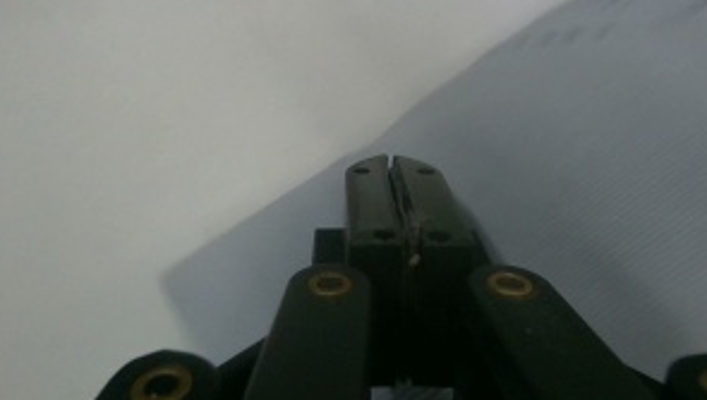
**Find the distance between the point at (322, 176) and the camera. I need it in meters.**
0.160 m

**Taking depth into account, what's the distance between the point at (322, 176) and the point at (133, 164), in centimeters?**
6.2 cm

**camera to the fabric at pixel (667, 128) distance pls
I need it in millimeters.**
154 mm

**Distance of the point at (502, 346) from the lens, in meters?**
0.064 m

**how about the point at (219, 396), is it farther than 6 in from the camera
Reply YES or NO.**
NO

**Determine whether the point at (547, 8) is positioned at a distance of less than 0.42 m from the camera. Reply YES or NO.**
YES

